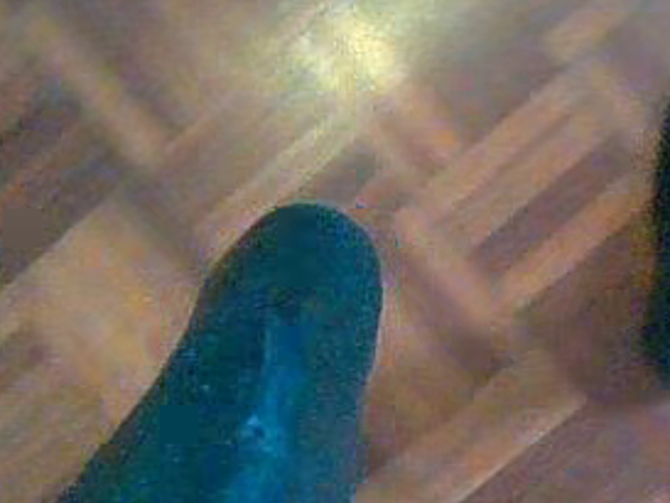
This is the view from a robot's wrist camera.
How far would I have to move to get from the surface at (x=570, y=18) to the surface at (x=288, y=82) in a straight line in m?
0.18 meters.

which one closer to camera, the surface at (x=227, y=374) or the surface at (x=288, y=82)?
The surface at (x=227, y=374).

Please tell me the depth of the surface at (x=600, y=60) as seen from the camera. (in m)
0.59 meters.

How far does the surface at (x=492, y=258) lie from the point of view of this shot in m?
0.62 meters.

